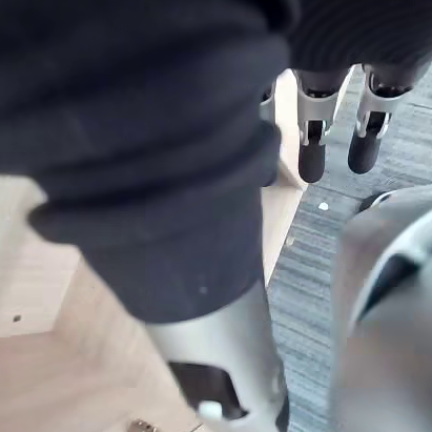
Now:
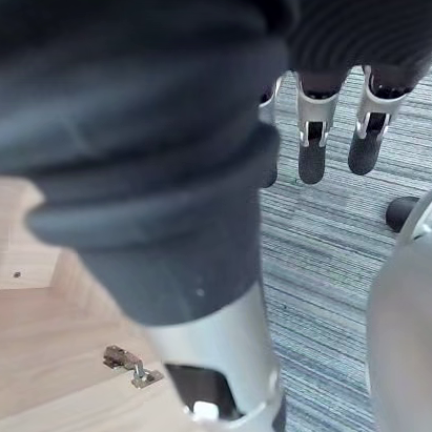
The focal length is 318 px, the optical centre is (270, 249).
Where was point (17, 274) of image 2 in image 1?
[17, 318]
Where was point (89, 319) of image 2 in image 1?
[103, 375]
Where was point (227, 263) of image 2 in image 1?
on the gripper
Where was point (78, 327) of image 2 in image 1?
[91, 389]
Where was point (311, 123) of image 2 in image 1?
on the gripper
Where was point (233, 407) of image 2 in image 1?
on the gripper
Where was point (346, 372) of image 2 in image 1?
out of view
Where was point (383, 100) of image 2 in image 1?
on the gripper
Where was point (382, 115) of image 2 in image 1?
on the gripper
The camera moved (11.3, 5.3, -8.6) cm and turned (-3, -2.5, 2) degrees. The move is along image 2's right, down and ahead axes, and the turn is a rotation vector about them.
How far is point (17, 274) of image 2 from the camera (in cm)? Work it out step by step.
Match in image 1: (17, 318)
Lens distortion: small
Without the rotation = (17, 318) rotated by (3, 2.5, -2) degrees = (43, 307)
Disparity in y = 307 − 274 = 33 px
Pixels from centre = 307 − 249 = 58 px
Depth = (focal length × move down − pixels from centre × move ahead) / disparity = (318 × 5.3 − 58 × (-8.6)) / 33 = (1685.4 − (-498.8)) / 33 = 2184.2 / 33 = 66.2 cm
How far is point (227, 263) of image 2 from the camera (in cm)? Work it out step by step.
Match in image 1: it moves with the camera, so can't triangulate
Depth ≈ 6.2 cm
